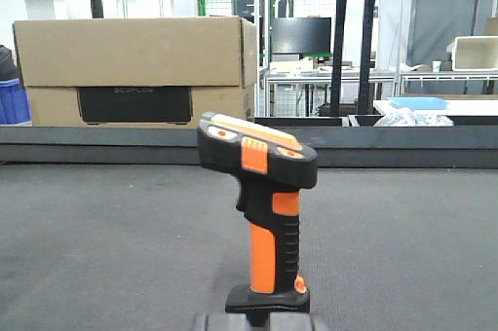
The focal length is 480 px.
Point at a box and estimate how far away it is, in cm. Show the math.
Position in the image: (152, 73)
Endpoints: (134, 18), (137, 125)
Size in pixels = √((137 - 134)² + (125 - 18)²) = 107 px
Physical size ≈ 21.5 cm
Depth = focal length × physical size / size in pixels = 480 × 21.5 / 107 = 96.4 cm
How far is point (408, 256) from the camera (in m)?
0.570
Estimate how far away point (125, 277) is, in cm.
53.3
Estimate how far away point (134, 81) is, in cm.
101.7
